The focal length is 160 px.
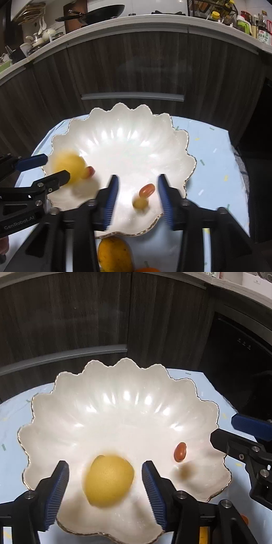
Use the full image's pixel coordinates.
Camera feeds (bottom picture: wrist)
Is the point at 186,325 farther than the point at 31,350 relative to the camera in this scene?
Yes

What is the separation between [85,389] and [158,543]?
0.259 meters

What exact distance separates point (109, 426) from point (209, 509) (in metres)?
0.211

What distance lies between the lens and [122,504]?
0.564 feet

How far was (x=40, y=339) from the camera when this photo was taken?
461 millimetres

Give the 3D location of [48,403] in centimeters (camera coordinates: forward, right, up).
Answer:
(21.0, -12.7, 0.9)

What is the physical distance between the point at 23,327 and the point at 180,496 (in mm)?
606

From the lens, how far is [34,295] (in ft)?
1.127

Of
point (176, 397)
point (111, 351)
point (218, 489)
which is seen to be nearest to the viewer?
point (218, 489)

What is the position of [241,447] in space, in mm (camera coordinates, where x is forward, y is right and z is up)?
(108, 88, -28)

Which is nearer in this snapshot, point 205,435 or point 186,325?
point 205,435

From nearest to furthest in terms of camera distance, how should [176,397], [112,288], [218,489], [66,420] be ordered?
[218,489] → [66,420] → [176,397] → [112,288]

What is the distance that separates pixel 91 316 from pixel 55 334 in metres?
0.144

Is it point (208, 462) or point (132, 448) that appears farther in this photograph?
point (132, 448)

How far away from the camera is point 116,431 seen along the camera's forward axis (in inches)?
9.99

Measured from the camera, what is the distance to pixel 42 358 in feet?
1.688

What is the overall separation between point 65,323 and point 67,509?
0.551 metres

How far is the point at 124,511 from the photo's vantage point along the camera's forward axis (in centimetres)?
16.5

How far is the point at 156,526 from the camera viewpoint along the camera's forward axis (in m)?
0.132

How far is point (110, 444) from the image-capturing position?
0.775 ft

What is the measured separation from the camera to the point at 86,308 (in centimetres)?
45.6

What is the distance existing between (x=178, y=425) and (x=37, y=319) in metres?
0.528

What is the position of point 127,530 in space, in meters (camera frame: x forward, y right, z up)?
(0.128, -0.003, -0.123)
